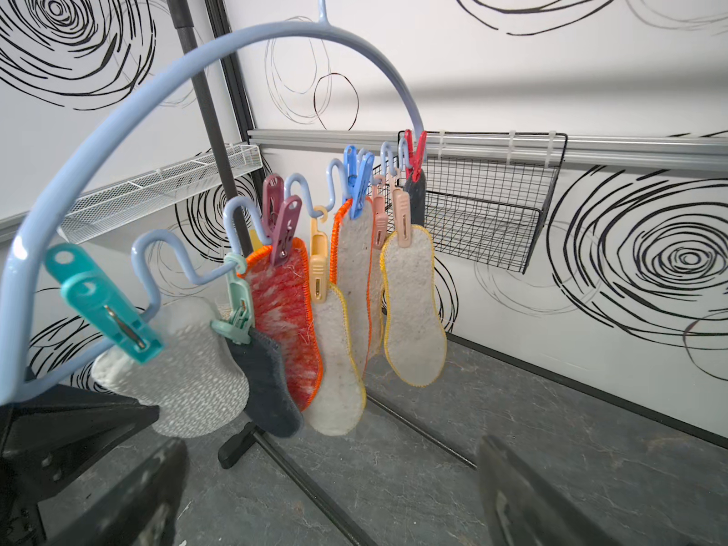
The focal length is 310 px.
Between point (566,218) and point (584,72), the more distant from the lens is point (566,218).
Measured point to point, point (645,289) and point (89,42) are 105.0 centimetres apart.
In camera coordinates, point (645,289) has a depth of 53.4 centimetres.
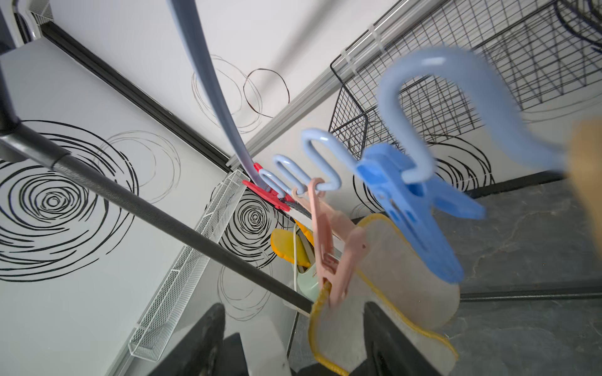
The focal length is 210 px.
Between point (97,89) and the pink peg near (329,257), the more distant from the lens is point (97,89).
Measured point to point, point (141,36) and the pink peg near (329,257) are 61.5 centimetres apart.
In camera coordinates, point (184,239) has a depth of 21.2 centimetres.
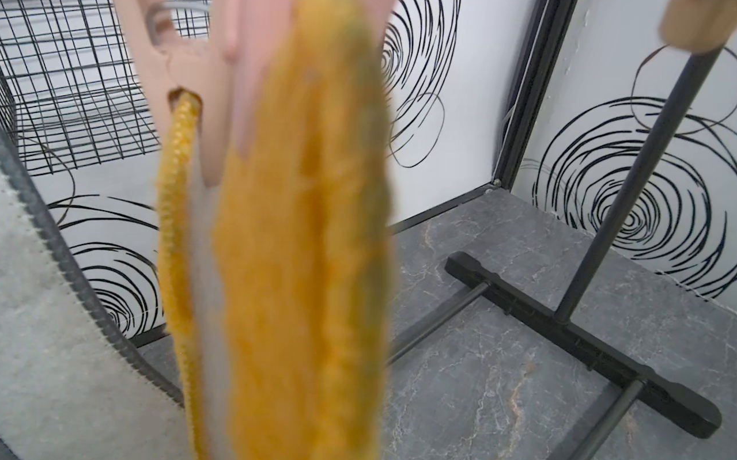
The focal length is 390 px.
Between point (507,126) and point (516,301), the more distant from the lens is point (507,126).
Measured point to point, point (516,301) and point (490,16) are 41.6 centimetres apart.
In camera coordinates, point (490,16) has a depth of 65.9 centimetres.
